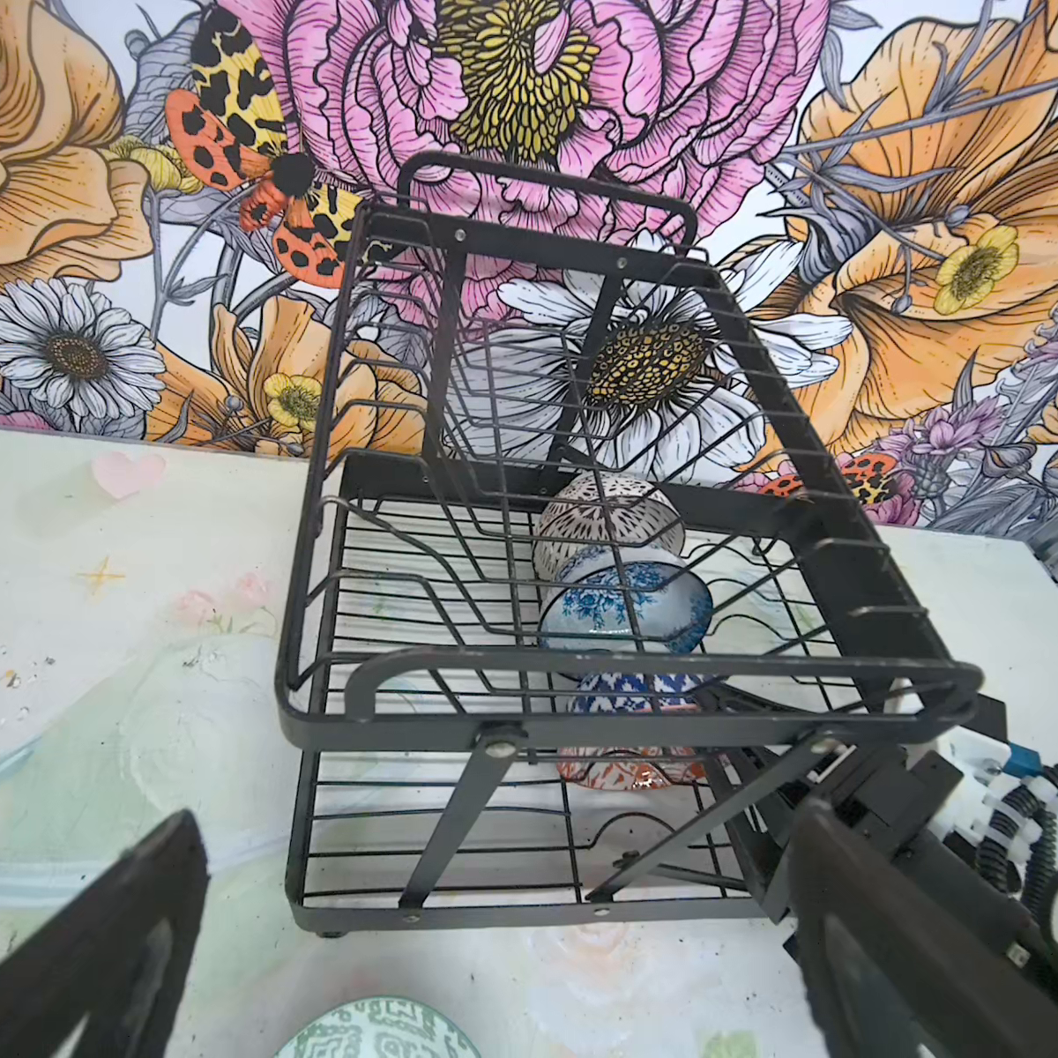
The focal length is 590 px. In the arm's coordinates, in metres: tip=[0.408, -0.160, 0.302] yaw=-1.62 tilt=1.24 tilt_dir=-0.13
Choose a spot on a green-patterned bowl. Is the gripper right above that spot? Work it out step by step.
Green-patterned bowl: at (412, 1023)
Spot straight below the gripper: (380, 1027)
Gap right in the image ≈ 0.014 m
Gap up in the image ≈ 0.002 m
Image right, in the arm's axes = (cos(yaw), sin(yaw)) = (cos(-1.62), sin(-1.62)) = (-0.049, -0.999)
Image up, in the arm's axes = (-sin(yaw), cos(yaw)) = (0.999, -0.049)
Move = gap right × image right + gap up × image up = 0.014 × (-0.049, -0.999) + 0.002 × (0.999, -0.049) = (0.001, -0.014) m
Goal = tip + move = (0.408, -0.160) + (0.001, -0.014) = (0.409, -0.174) m
Distance to move = √(0.001² + (-0.014)²) = 0.014 m
Lined up (within 0.02 m)? 0.014 < 0.02, so yes
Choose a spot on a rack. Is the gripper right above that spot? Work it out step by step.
Rack: at (859, 674)
Spot straight below the gripper: (380, 1027)
Gap right in the image ≈ 0.117 m
Gap up in the image ≈ 0.059 m
Image right, in the arm's axes = (cos(yaw), sin(yaw)) = (cos(-1.62), sin(-1.62)) = (-0.049, -0.999)
Image up, in the arm's axes = (-sin(yaw), cos(yaw)) = (0.999, -0.049)
Move = gap right × image right + gap up × image up = 0.117 × (-0.049, -0.999) + 0.059 × (0.999, -0.049) = (0.053, -0.120) m
Goal = tip + move = (0.408, -0.160) + (0.053, -0.120) = (0.461, -0.280) m
Distance to move = √(0.053² + (-0.120)²) = 0.131 m
Lined up (within 0.02 m)? 0.131 ≥ 0.02, so no
